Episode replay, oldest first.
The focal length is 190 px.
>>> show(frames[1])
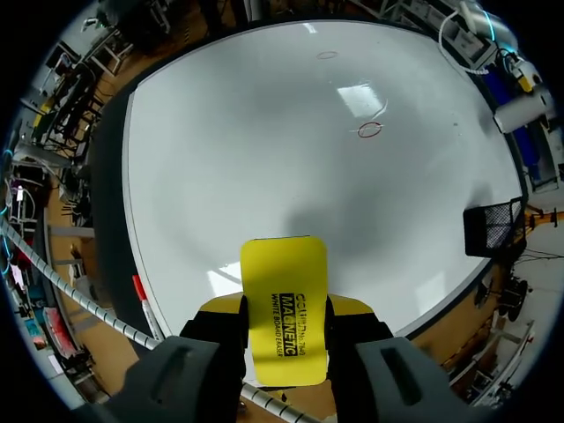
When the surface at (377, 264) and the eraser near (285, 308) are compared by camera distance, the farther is the surface at (377, 264).
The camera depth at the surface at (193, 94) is 8.4in.
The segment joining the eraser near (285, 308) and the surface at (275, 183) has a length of 5.3in.
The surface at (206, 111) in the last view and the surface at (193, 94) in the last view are 2.1in apart.
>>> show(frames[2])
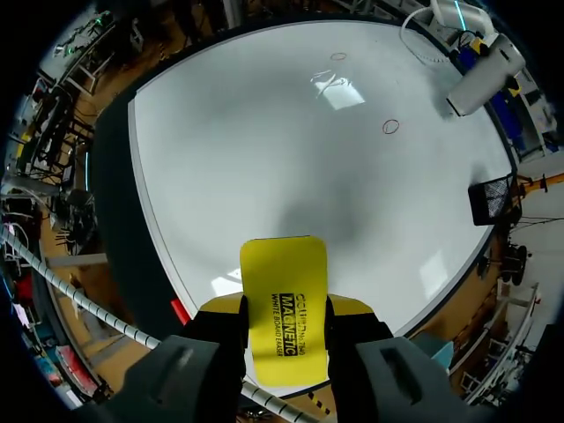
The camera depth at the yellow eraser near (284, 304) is 3.7in.
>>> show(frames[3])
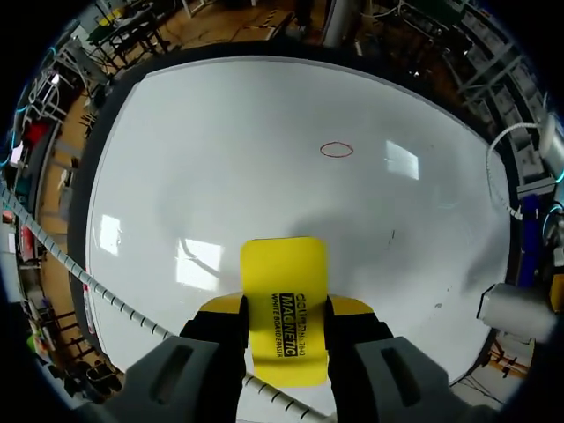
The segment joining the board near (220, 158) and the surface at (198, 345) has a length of 7.1in.
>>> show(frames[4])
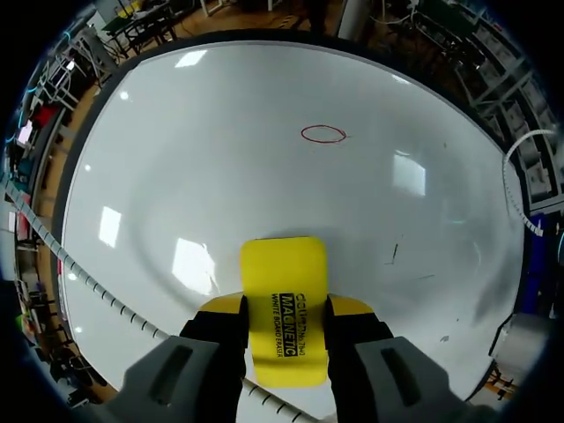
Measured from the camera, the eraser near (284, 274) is 3.8in away.
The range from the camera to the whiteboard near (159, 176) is 5.5in.
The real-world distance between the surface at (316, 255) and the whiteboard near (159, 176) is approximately 6.0in.
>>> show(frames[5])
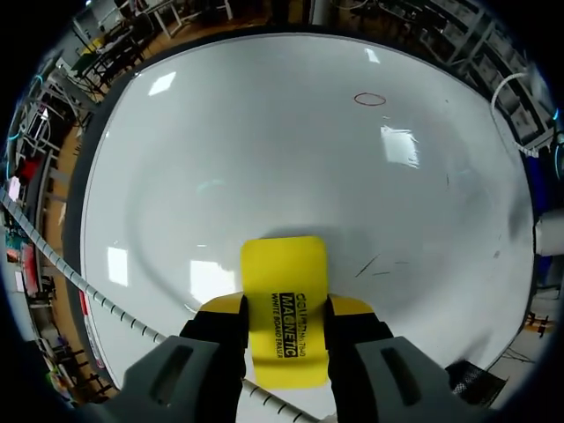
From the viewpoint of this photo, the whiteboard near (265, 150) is 5.5in away.
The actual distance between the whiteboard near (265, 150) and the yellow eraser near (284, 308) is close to 4.5in.
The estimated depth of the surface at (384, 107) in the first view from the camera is 8.0in.
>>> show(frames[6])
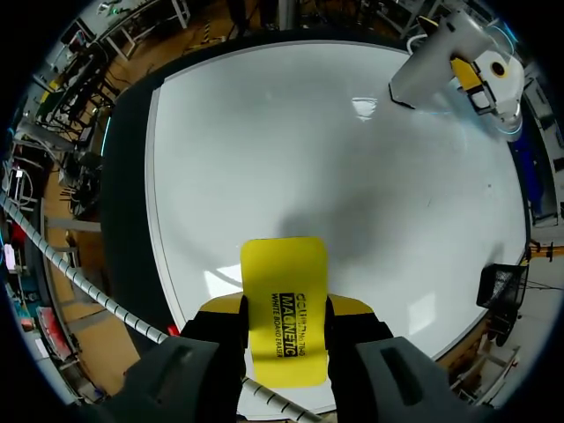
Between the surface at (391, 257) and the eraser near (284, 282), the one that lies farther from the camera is the surface at (391, 257).
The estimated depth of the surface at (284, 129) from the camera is 7.6in.
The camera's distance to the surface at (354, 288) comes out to 7.0in.
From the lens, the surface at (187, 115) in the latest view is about 7.8in away.
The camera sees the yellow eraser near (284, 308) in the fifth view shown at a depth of 3.7in.
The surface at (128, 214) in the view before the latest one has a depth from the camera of 5.3in.
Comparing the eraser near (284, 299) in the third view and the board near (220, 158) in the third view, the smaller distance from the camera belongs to the eraser.
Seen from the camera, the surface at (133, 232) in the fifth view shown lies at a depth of 5.2in.
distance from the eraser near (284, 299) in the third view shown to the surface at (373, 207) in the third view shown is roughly 5.6in
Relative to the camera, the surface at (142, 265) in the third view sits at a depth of 6.8in.
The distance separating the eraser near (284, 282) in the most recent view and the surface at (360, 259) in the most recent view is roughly 4.7in.
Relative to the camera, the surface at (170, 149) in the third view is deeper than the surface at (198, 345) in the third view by 5.4in.
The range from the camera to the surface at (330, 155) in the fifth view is 5.5in.
